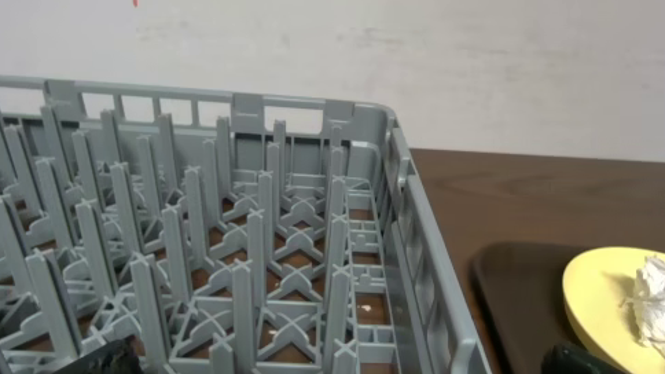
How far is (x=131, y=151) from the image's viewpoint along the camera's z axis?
0.479 meters

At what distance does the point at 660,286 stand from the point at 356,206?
0.267 metres

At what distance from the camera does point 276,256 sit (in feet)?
1.232

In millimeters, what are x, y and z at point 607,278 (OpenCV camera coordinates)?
(240, 80, 379)

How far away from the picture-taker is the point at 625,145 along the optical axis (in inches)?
25.45

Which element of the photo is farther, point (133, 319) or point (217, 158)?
point (217, 158)

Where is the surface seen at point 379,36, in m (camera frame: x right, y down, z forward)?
(0.059, -0.185, 0.560)

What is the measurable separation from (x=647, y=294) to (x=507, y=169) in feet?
0.929

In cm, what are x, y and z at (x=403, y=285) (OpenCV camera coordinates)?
(4.6, 6.5, 29.0)

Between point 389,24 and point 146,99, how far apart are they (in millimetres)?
317

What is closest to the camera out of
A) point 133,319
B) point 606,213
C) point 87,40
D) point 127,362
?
point 127,362

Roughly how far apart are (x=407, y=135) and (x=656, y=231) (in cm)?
31.3

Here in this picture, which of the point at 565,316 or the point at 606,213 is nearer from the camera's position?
the point at 565,316

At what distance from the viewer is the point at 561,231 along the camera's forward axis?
46.7cm

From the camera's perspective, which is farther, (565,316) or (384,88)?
(384,88)

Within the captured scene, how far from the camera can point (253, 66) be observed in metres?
0.570

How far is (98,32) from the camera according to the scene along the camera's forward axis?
54.3 centimetres

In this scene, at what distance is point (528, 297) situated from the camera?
36.0cm

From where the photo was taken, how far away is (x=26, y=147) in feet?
1.363

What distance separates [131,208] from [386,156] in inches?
8.86

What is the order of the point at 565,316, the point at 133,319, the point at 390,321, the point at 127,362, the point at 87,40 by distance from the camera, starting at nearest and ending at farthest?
the point at 127,362 → the point at 133,319 → the point at 390,321 → the point at 565,316 → the point at 87,40

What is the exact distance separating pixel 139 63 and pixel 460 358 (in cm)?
52.6

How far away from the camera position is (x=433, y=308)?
0.761 ft
